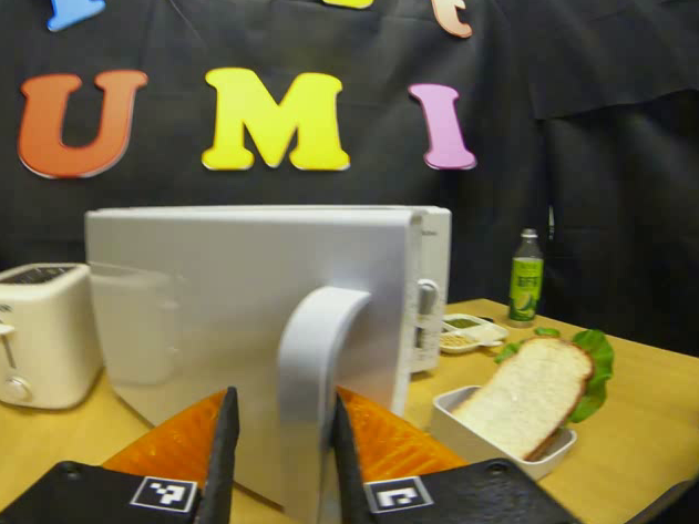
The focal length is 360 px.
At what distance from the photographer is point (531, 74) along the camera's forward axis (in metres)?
0.990

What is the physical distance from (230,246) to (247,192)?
597 mm

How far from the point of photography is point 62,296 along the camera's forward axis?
0.872ft

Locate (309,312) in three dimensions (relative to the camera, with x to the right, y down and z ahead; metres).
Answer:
(-0.014, 0.021, 0.123)

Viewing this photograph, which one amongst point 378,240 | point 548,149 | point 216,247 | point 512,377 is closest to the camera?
point 378,240

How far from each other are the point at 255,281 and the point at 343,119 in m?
0.743

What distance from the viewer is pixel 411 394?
39.7cm

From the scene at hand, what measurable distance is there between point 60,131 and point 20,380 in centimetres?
59.7

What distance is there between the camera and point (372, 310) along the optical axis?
0.131 meters

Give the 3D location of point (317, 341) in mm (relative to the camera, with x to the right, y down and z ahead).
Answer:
(-10, 30, 116)

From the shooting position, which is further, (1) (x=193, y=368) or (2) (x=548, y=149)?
(2) (x=548, y=149)

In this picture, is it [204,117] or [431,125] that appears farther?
[431,125]

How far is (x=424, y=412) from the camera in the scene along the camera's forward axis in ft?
1.156

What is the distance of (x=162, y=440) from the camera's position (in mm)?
87

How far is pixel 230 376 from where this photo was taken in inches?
6.40

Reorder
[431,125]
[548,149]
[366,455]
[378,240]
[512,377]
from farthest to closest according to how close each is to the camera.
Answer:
[548,149], [431,125], [512,377], [378,240], [366,455]

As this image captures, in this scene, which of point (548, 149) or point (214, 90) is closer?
point (214, 90)

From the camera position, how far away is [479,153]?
927 millimetres

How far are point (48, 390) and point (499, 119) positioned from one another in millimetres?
1244

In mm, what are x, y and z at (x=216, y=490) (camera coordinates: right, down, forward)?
(-31, 68, 69)

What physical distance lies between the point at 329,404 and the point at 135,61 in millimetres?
846

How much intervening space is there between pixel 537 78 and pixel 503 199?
1.864ft

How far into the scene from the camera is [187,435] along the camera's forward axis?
0.307ft
